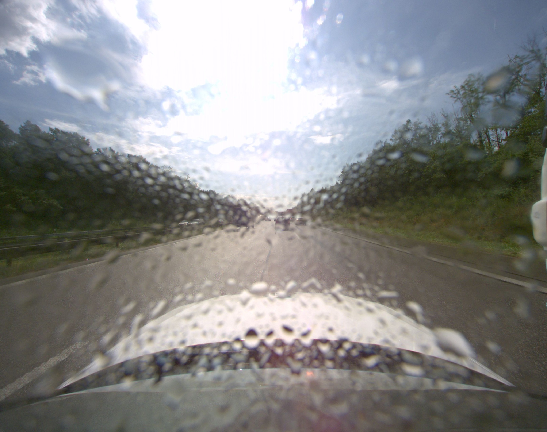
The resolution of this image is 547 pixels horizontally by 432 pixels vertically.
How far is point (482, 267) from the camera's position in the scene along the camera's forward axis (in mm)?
5709

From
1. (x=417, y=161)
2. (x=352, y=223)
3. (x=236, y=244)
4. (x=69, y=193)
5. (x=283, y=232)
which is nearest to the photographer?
(x=236, y=244)

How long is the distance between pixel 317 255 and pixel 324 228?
17719mm

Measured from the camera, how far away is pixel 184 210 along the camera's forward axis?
73.9 metres

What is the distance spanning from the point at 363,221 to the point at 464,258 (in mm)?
22871

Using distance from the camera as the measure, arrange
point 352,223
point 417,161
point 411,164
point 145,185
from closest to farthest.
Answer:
1. point 417,161
2. point 411,164
3. point 352,223
4. point 145,185

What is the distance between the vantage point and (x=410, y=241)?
11.5 meters

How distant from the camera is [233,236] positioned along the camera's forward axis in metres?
15.5

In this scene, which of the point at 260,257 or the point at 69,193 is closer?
the point at 260,257

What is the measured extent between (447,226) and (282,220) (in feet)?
45.9

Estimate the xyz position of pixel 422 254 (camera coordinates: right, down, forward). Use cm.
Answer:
(535, 145, 754)

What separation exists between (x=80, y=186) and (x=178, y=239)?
3962 centimetres

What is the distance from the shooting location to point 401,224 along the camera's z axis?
19.5 metres

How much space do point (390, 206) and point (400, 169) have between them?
4.79 m

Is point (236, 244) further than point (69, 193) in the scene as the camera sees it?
No

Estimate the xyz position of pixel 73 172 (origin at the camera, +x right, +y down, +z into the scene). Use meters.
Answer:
(-36.95, -7.49, 37.06)

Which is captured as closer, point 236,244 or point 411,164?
point 236,244

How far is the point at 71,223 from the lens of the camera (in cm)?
3234

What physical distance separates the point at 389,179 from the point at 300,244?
2243 cm

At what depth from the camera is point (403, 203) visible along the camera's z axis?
78.8 ft

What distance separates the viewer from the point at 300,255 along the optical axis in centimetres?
777

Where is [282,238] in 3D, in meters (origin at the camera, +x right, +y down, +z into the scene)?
(0.31, 1.58, 13.67)

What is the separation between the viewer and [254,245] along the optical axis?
1076 centimetres
